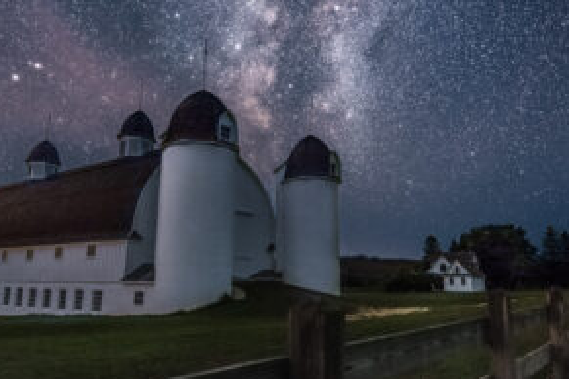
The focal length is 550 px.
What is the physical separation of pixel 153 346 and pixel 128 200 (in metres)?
18.5

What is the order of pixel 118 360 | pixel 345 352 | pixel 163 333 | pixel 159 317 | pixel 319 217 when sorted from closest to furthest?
pixel 345 352 < pixel 118 360 < pixel 163 333 < pixel 159 317 < pixel 319 217

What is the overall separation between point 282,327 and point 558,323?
41.5 ft

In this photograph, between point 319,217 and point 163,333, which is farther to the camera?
point 319,217

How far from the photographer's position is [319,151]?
121 feet

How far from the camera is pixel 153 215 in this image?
3140 cm

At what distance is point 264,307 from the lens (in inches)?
1094

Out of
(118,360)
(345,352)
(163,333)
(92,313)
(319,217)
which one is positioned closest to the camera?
(345,352)

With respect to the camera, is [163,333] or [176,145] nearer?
[163,333]

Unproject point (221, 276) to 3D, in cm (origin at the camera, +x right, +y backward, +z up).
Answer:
(-331, -2887, -451)

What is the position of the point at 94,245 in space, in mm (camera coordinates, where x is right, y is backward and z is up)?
(-10960, -31485, -3233)

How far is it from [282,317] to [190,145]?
1044 cm

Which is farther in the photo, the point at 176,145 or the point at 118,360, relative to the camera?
the point at 176,145

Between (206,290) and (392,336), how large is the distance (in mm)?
25306

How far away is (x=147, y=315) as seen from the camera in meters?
27.0

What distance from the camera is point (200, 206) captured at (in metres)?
28.6

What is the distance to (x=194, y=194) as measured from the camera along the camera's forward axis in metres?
28.7

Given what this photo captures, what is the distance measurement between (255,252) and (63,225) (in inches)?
480

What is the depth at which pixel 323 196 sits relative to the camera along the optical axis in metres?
36.2

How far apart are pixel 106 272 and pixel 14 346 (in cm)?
1633

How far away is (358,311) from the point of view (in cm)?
2805

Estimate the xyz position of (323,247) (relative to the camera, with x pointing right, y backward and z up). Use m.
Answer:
(2.38, -35.72, -3.67)

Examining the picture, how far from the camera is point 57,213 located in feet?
116
